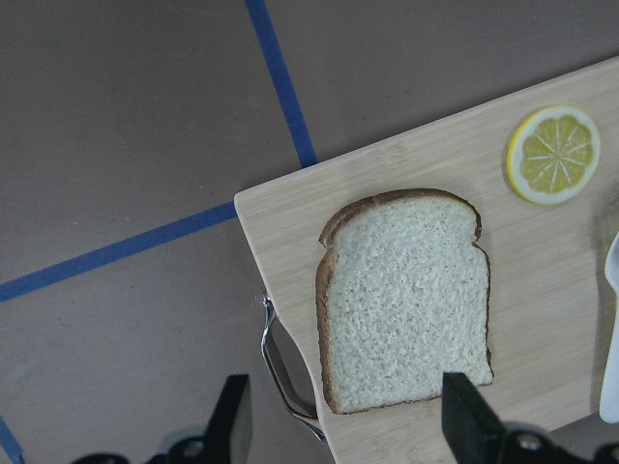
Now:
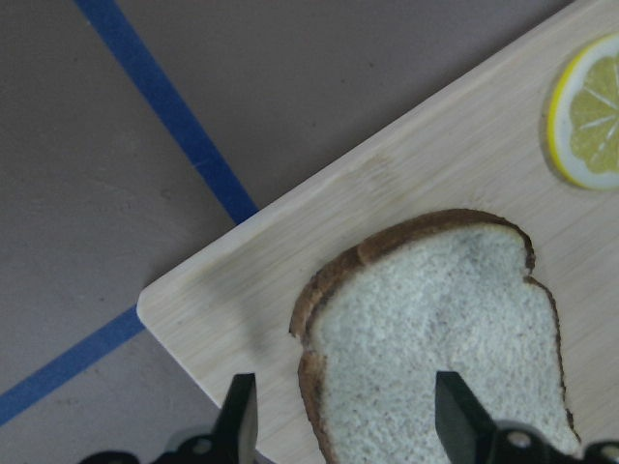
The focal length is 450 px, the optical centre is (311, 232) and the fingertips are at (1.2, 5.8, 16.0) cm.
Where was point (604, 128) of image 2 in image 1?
[544, 162]
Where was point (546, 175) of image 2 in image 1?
[503, 185]
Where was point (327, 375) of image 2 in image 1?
[336, 268]
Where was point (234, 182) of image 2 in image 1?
[308, 141]
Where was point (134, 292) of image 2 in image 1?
[232, 193]
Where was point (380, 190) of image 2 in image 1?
[395, 166]
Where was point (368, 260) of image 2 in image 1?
[378, 202]
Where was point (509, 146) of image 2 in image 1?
[481, 159]
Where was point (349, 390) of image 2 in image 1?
[347, 284]
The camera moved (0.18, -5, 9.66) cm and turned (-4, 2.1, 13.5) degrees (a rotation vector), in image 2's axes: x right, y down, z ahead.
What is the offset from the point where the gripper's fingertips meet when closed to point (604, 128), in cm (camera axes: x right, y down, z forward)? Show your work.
Match in image 1: (544, 162)
Lens distortion: small
Corrected for the turn = (544, 162) rotated by (4, -2.1, -13.5) degrees = (501, 80)
Disparity in x = 501 - 604 = -103 px
Pixels from centre = 501 - 311 = 190 px
Depth = (focal length × move right - pixels from centre × move ahead) / disparity = (450 × 0.18 - 190 × 9.66) / (-103) = (81 - 1835.4) / (-103) = -1754.4 / (-103) = 17.0 cm
Right of the camera = (x - centre x) × depth / focal length = (604 - 311) × 17.0 / 450 = 11.1 cm
Down from the camera = (y - centre y) × depth / focal length = (128 - 232) × 17.0 / 450 = -3.9 cm
Offset = (right, down, depth) - fingertips = (11.1, -3.9, 17.0) - (1.2, 5.8, 16.0) = (9.9, -9.7, 1.0) cm
Between the fingers? no
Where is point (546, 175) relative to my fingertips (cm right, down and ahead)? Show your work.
Match in image 1: (503, 185)
Lens distortion: small
Corrected for the turn = (503, 185) rotated by (4, -2.1, -13.5) degrees = (466, 112)
Disparity in x = 466 - 546 = -80 px
Pixels from centre = 466 - 311 = 155 px
Depth = (focal length × move right - pixels from centre × move ahead) / disparity = (450 × 0.18 - 155 × 9.66) / (-80) = (81 - 1497.3) / (-80) = -1416.3 / (-80) = 17.7 cm
Right of the camera = (x - centre x) × depth / focal length = (546 - 311) × 17.7 / 450 = 9.2 cm
Down from the camera = (y - centre y) × depth / focal length = (175 - 232) × 17.7 / 450 = -2.2 cm
Offset = (right, down, depth) - fingertips = (9.2, -2.2, 17.7) - (1.2, 5.8, 16.0) = (8.0, -8.0, 1.7) cm
Between the fingers? no
